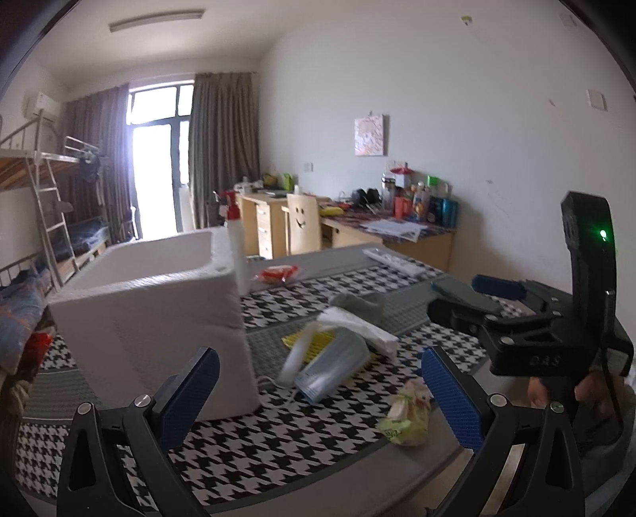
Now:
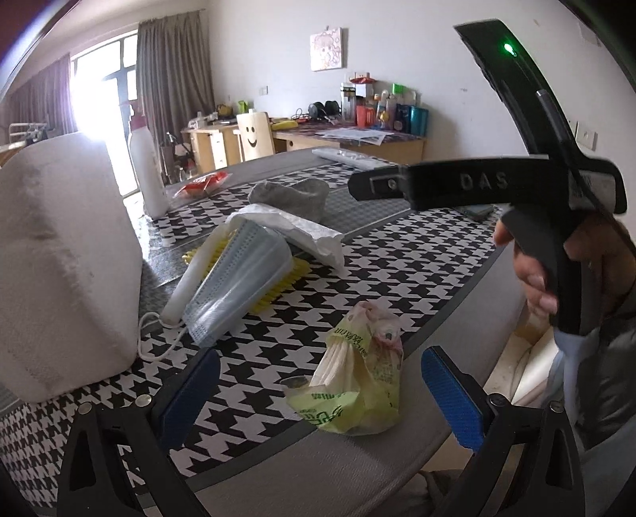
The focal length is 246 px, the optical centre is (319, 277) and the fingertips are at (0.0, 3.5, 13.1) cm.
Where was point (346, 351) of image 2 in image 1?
[404, 403]
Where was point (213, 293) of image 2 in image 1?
[320, 370]
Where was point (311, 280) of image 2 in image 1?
[376, 365]
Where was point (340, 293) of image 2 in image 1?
[393, 374]
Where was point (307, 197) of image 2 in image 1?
[372, 306]
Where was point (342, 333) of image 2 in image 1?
[402, 395]
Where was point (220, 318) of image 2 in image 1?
[327, 386]
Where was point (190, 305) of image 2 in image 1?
[301, 375]
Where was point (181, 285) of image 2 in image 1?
[290, 361]
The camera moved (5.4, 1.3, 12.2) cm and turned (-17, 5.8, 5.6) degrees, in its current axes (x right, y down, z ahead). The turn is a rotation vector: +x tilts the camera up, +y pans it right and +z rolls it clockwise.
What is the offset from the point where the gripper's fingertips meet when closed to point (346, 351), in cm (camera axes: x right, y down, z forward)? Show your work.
In image 1: (404, 403)
Lens distortion: too large to triangulate
Depth by eye ≈ 11.2 cm
Right of the camera = (x - centre x) · depth / focal length = (346 - 319) · 11.2 / 246 = 1.2 cm
Down from the camera = (y - centre y) · depth / focal length = (351 - 277) · 11.2 / 246 = 3.4 cm
Offset = (right, down, depth) - fingertips = (1.2, 3.4, 11.2) - (0.0, 3.5, 13.1) = (1.2, -0.1, -1.9) cm
Between the fingers? yes
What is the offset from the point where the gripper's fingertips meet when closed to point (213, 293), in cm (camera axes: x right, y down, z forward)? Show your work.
In image 1: (320, 370)
Lens distortion: too large to triangulate
Depth by eye ≈ 16.2 cm
Right of the camera ≈ -7.5 cm
Down from the camera ≈ 1.1 cm
Offset = (right, down, depth) - fingertips = (-7.5, 1.1, 16.2) - (0.0, 3.5, 13.1) = (-7.5, -2.4, 3.1) cm
Between the fingers? no
